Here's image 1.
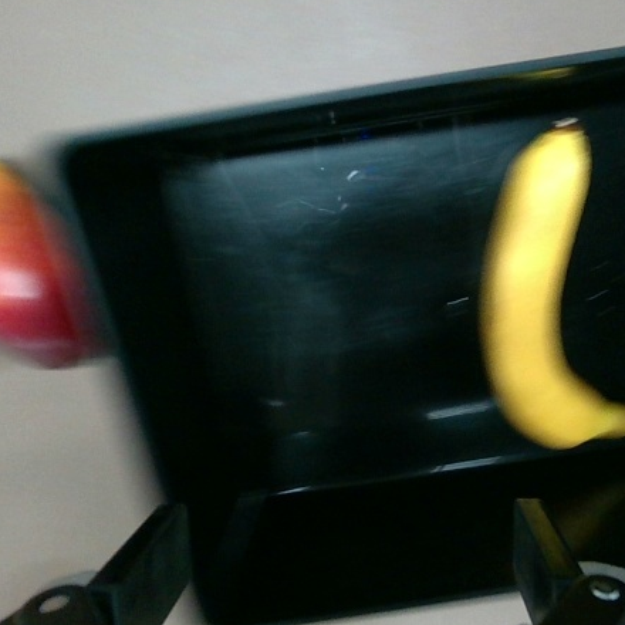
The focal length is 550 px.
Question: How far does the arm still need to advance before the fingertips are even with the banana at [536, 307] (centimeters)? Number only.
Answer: 13.0

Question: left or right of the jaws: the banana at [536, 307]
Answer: right

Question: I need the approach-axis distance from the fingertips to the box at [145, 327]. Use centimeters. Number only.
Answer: 9.7

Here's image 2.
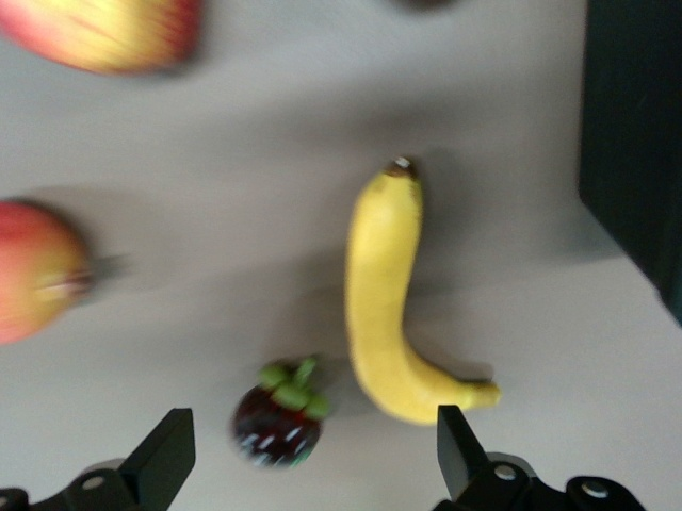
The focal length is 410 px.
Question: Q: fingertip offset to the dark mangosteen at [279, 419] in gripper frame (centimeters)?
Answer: left by 3.1, down by 5.0 and forward by 9.7

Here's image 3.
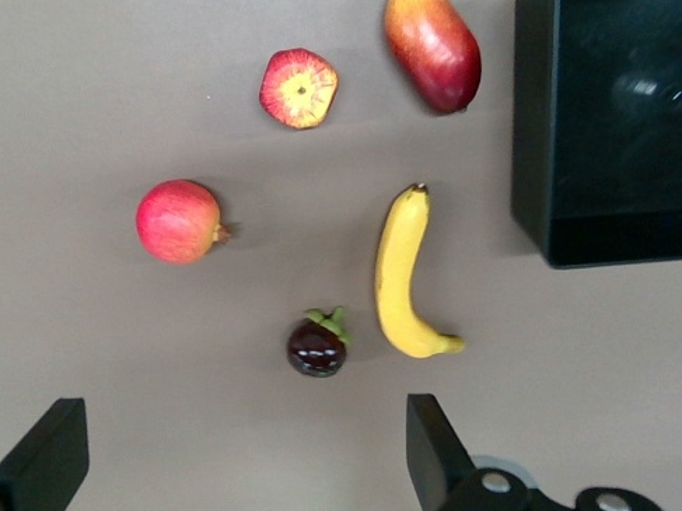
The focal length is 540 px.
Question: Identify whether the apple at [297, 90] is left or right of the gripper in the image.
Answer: right

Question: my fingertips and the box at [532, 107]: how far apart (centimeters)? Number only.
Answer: 40.1

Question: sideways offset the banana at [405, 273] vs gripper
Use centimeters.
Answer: right by 12.6

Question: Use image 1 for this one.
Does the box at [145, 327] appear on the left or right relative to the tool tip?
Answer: left

